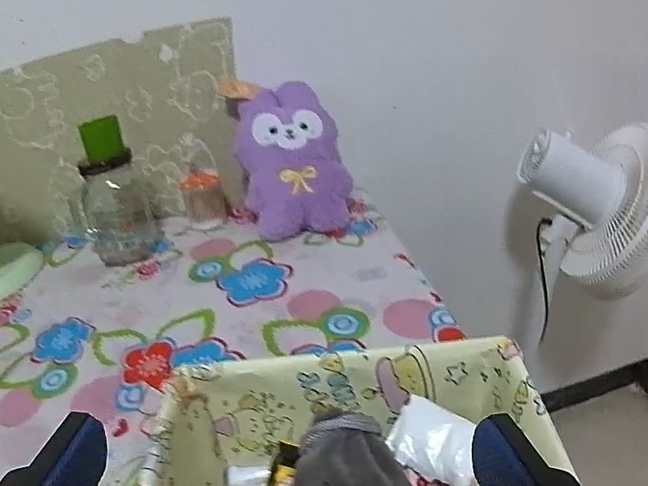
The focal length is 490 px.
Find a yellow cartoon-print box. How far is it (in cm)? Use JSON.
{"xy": [232, 412], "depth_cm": 28.4}
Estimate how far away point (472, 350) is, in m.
0.263
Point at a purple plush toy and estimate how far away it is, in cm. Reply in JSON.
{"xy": [284, 141], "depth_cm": 60.4}
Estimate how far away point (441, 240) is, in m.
0.836
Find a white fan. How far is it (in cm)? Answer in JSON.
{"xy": [623, 194], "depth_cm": 58.8}
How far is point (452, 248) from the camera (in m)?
0.847
